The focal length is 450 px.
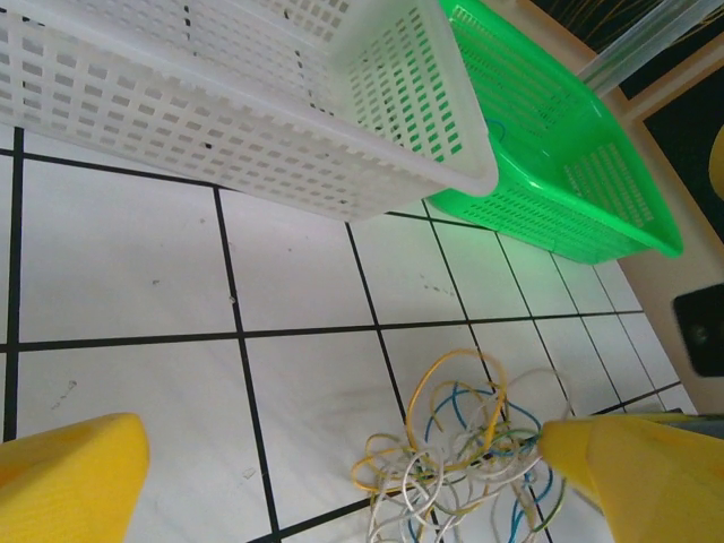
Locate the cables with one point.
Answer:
(470,446)

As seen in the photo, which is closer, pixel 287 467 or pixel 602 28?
pixel 287 467

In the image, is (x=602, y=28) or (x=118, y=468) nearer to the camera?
(x=118, y=468)

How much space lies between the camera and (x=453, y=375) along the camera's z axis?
33.1cm

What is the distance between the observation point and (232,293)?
254mm

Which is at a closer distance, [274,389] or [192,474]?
[192,474]

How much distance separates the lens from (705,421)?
165mm

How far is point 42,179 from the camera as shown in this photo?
220 millimetres

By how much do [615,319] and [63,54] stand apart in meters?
0.591

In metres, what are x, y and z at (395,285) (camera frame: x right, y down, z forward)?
(0.027, 0.009, 0.338)

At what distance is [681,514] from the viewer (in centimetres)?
6.9

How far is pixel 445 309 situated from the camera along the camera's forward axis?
360 mm

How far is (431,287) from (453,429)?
4.37 inches

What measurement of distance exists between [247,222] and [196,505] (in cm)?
16.1

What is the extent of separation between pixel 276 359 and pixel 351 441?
64 mm

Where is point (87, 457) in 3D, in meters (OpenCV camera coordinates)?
(-0.046, 0.031, 0.075)

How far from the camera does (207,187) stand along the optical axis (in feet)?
0.912

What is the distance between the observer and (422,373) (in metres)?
0.312
